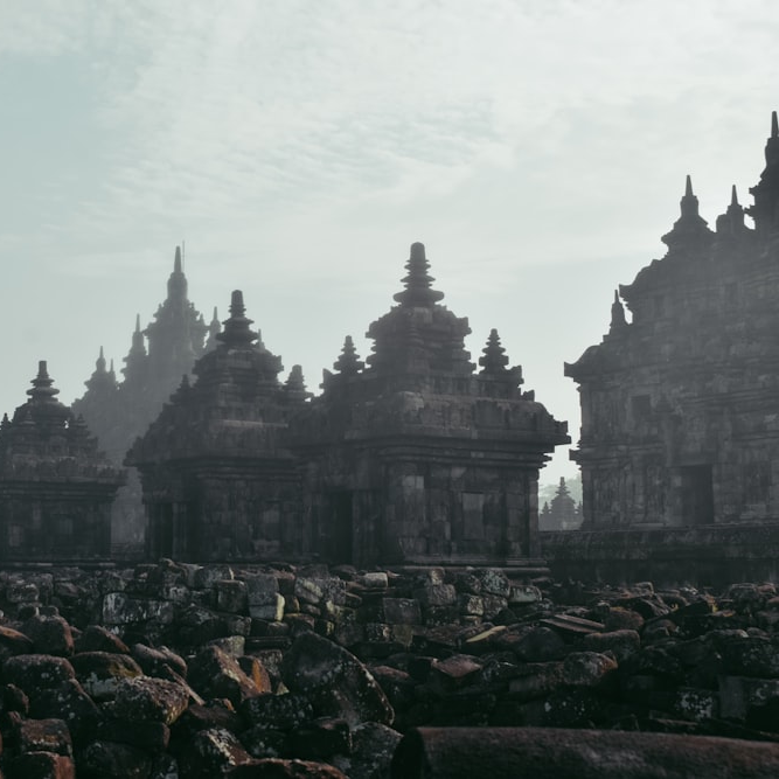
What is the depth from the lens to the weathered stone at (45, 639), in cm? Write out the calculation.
Edge pixels: (24, 632), (72, 632)
Real size parallel to the image plane ≈ 34.4 cm
Apparent size = 72 - 24 = 48 px
Focal length ≈ 1380 px
Distance = focal length · real size / apparent size = 1380 · 34.4 / 48 = 989.0 cm
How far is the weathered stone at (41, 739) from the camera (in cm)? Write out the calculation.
Edge pixels: (16, 734), (71, 738)
Real size parallel to the image plane ≈ 31.0 cm
Apparent size = √((71 - 16)² + (738 - 734)²) = 55 px
Distance = focal length · real size / apparent size = 1380 · 31.0 / 55 = 777.8 cm
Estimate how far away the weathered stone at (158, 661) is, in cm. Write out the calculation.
Edge pixels: (132, 658), (186, 666)
Real size parallel to the image plane ≈ 37.2 cm
Apparent size = √((186 - 132)² + (666 - 658)²) = 55 px
Distance = focal length · real size / apparent size = 1380 · 37.2 / 55 = 933.4 cm
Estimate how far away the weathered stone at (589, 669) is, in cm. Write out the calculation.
Edge pixels: (561, 668), (617, 668)
Real size parallel to the image plane ≈ 34.8 cm
Apparent size = 617 - 561 = 56 px
Distance = focal length · real size / apparent size = 1380 · 34.8 / 56 = 857.6 cm
